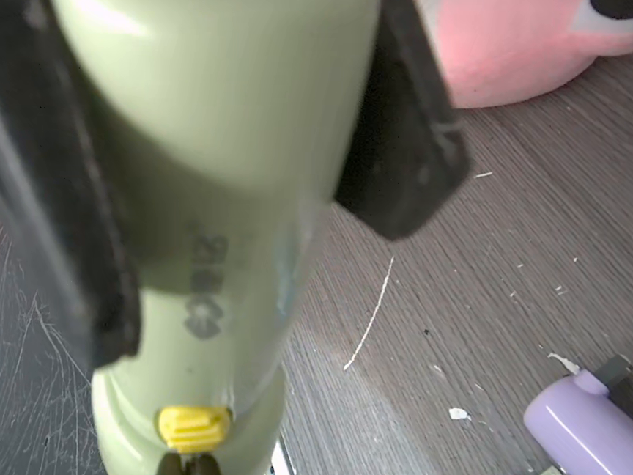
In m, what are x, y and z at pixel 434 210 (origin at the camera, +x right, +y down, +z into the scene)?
(0.013, -0.003, 0.064)

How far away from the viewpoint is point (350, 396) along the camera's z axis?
349 millimetres

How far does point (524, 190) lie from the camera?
33.3cm

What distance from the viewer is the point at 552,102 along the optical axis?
33.9 cm

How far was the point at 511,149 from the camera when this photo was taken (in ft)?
1.125

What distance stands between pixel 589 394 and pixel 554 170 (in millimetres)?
123

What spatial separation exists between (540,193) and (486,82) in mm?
71

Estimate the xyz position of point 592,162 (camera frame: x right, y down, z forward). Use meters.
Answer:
(0.148, -0.041, 0.319)

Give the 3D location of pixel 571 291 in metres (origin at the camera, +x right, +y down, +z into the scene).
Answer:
(0.130, 0.025, 0.306)

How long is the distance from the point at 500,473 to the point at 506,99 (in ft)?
0.633

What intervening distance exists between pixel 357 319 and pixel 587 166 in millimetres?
159

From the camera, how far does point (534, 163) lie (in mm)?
335

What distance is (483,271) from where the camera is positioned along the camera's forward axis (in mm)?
331

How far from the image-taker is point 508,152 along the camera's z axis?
34.4 cm

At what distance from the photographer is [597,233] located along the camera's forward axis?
0.309m

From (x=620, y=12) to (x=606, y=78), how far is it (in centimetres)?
6.9

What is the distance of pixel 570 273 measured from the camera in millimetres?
309
